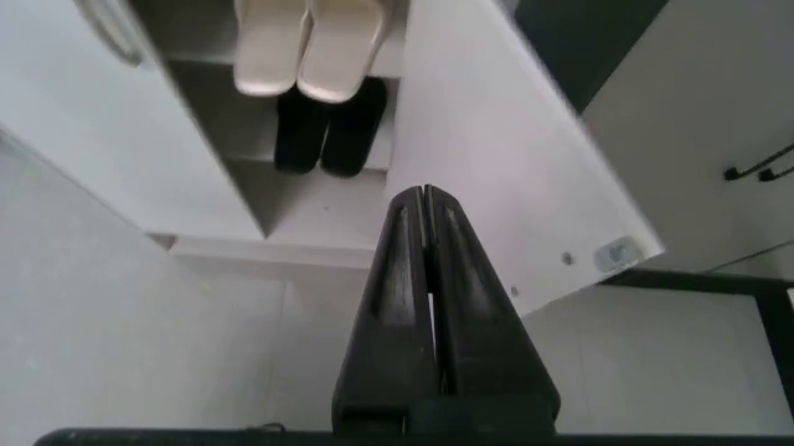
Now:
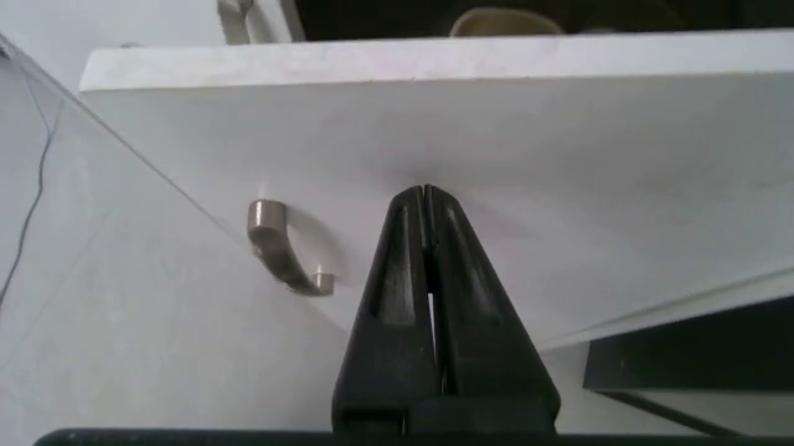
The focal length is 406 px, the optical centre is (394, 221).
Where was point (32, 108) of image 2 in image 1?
out of view
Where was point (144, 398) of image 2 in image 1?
[60, 402]
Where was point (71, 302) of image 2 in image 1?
out of view
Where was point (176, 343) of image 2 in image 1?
[85, 345]
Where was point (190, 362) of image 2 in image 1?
[103, 358]
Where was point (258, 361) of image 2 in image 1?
[172, 338]
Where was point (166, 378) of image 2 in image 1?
[81, 378]
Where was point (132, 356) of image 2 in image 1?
[37, 369]
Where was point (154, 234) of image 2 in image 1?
[37, 255]
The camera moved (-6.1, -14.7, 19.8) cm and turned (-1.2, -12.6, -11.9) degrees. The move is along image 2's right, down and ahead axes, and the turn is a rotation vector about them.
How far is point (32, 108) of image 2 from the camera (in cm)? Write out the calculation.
Same point in image 1: out of view, so can't triangulate
Depth by eye ≈ 117.1 cm
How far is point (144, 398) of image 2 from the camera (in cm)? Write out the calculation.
Same point in image 1: (60, 402)
Lens distortion: small
Corrected for the turn = (60, 402) rotated by (1.2, 12.6, 11.9) degrees = (166, 314)
Parallax in y = 314 − 398 = -84 px
Pixels from centre = 314 − 221 = 93 px
Depth = (focal length × move down − pixels from centre × move ahead) / parallax = (406 × (-14.7) − 93 × 19.8) / (-84) = (-5968.2 − 1841.4) / (-84) = -7809.6 / (-84) = 93.0 cm
